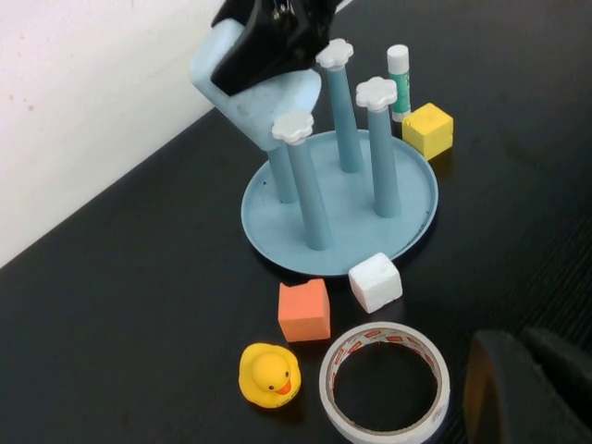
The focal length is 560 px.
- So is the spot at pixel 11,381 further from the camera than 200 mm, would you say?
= Yes
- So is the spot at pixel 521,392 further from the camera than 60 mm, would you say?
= Yes
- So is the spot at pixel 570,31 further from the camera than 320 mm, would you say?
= Yes
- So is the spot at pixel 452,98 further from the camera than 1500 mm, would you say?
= No
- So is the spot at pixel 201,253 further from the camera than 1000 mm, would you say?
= No
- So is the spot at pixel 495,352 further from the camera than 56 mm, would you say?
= Yes
